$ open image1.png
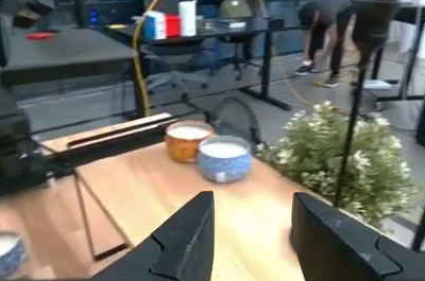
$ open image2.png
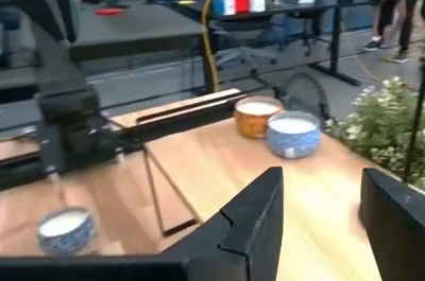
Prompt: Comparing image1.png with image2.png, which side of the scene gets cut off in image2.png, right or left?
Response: right

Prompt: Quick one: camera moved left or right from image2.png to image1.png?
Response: right

